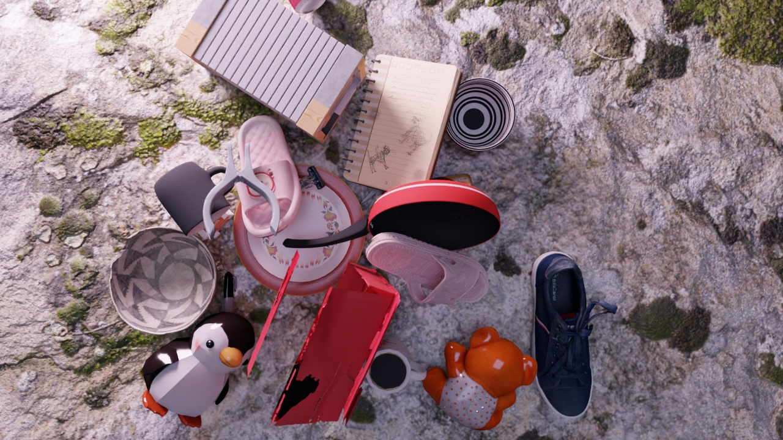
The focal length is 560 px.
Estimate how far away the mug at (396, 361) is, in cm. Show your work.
Edge pixels: (385, 337), (422, 380)
Physical size parallel to the image plane ≈ 9.8 cm
Size in pixels = √((422 - 385)² + (380 - 337)²) = 57 px
Depth = focal length · physical size / size in pixels = 560 · 9.8 / 57 = 96.3 cm
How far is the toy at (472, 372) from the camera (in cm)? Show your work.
Edge pixels: (507, 339), (448, 415)
Physical size parallel to the image plane ≈ 16.7 cm
Size in pixels = √((507 - 448)² + (415 - 339)²) = 96 px
Depth = focal length · physical size / size in pixels = 560 · 16.7 / 96 = 97.4 cm
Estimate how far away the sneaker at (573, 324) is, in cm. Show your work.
Edge pixels: (567, 255), (567, 417)
Physical size parallel to the image plane ≈ 27.5 cm
Size in pixels = 417 - 255 = 162 px
Depth = focal length · physical size / size in pixels = 560 · 27.5 / 162 = 95.1 cm
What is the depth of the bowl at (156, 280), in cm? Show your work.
Edge pixels: (109, 280), (216, 279)
Physical size parallel to the image plane ≈ 18.3 cm
Size in pixels = √((216 - 109)² + (280 - 279)²) = 107 px
Depth = focal length · physical size / size in pixels = 560 · 18.3 / 107 = 95.8 cm
